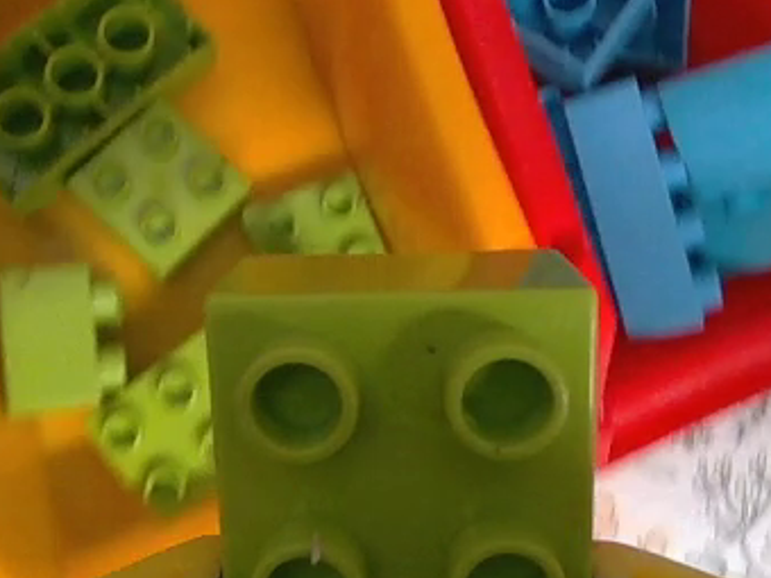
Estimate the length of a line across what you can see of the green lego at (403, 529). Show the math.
Physical size ~ 3.5 cm
Endpoints: (221, 529), (588, 529)
Apparent size = 588 - 221 = 367 px
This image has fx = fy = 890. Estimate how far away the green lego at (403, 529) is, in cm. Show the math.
Distance from the camera = focal length * physical size / apparent size = 890 * 3.5 / 367 = 8.5 cm
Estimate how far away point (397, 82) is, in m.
0.186
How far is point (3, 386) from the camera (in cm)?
19.3
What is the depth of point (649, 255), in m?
0.221
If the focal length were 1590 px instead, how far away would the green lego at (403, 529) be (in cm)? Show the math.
Distance from the camera = focal length * physical size / apparent size = 1590 * 3.5 / 367 = 15.2 cm
